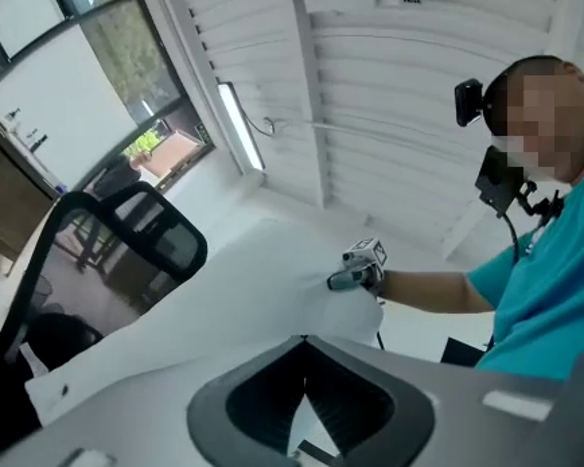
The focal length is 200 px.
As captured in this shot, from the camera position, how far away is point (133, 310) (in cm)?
219.1

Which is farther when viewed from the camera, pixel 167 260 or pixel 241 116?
pixel 241 116

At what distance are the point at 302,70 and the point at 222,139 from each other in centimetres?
183.5

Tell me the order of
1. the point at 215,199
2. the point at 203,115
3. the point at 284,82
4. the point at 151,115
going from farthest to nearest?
the point at 215,199 > the point at 203,115 > the point at 151,115 > the point at 284,82

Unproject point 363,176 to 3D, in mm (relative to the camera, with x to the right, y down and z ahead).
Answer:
(836, -671, 2254)

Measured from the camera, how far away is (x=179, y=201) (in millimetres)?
2781

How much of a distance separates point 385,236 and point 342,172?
3.320ft

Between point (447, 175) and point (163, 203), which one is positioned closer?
point (163, 203)

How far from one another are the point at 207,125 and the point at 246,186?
3.707 ft

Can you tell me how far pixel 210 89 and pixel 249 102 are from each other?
57.8 cm

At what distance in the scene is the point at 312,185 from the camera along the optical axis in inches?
114.68

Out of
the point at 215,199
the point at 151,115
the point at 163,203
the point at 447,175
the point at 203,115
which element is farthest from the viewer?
the point at 215,199

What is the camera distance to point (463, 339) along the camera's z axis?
5.245ft

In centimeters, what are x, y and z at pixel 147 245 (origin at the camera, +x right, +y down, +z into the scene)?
(-40.7, 3.1, 51.3)

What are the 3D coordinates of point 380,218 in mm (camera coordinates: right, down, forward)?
(1206, -211, 2634)

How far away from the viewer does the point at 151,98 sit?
207.9 cm

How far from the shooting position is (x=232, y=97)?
178.6 centimetres

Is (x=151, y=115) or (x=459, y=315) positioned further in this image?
(x=151, y=115)

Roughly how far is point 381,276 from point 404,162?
1.799 m

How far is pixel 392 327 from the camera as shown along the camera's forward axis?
6.226ft

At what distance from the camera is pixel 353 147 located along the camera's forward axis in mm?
2021

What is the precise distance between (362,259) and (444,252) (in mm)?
2369

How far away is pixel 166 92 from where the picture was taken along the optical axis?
2.183 metres
